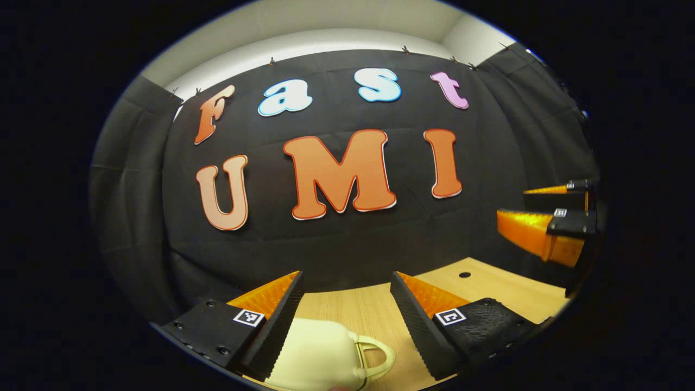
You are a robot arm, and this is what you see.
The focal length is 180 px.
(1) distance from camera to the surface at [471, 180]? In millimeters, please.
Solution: About 663 mm.
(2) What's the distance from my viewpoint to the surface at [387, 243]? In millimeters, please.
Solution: Around 667 mm.
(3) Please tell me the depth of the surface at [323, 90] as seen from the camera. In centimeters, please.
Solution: It's 58.8 cm away.
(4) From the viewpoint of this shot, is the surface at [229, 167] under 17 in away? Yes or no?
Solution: no
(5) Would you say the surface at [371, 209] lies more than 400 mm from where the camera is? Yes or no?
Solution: yes
